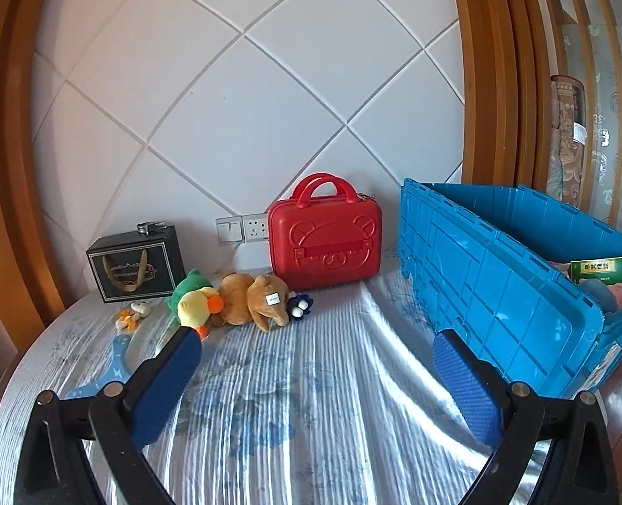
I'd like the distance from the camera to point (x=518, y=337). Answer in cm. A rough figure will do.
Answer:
25
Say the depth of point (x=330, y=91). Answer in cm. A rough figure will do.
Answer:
73
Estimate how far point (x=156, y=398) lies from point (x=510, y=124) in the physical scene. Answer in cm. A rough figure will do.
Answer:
111
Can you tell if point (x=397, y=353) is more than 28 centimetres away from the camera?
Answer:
yes
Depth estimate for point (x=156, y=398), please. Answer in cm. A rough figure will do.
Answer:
7
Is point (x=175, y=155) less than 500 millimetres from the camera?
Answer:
no
